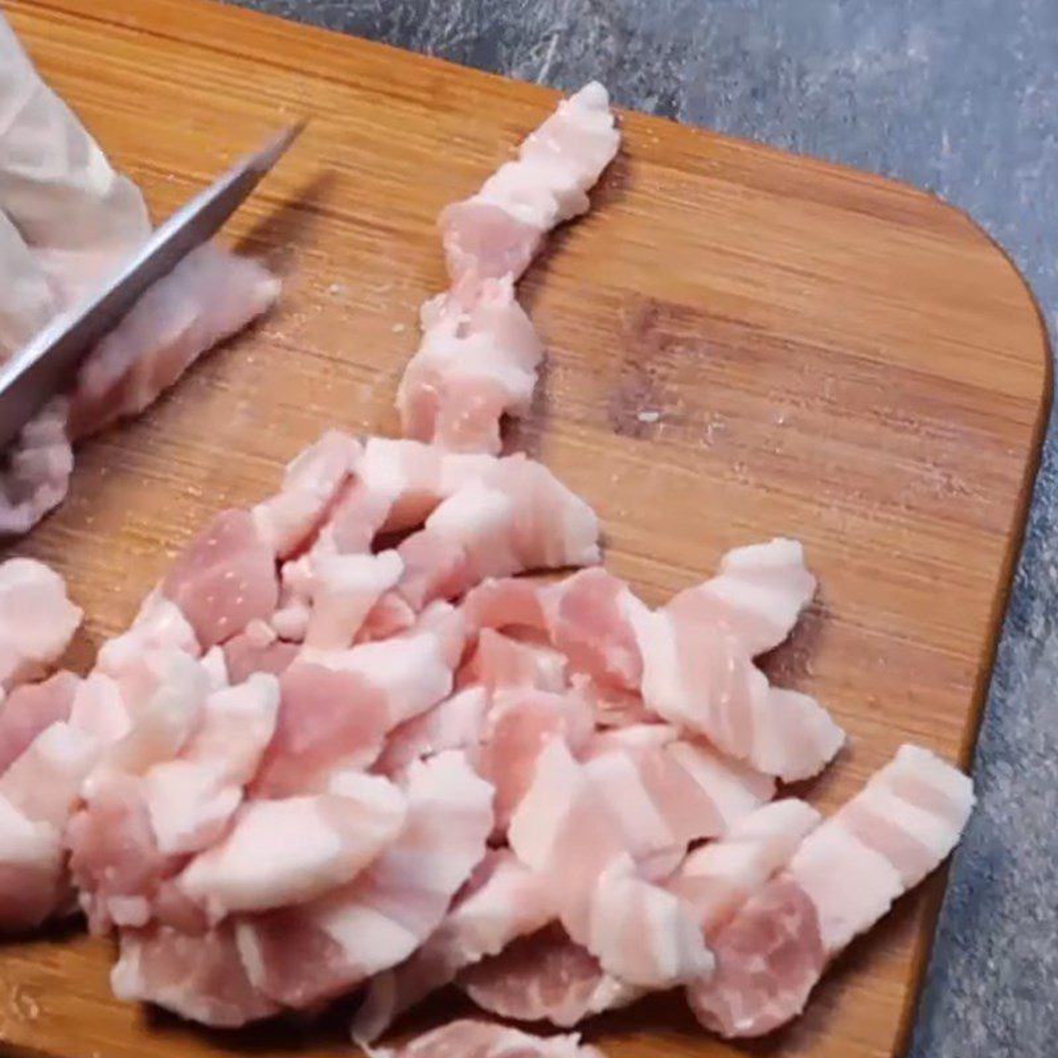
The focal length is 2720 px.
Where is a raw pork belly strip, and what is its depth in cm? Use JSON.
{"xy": [487, 274], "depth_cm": 50.2}
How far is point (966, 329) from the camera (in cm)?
51.1
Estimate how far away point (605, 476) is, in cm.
48.8
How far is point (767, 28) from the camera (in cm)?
63.1
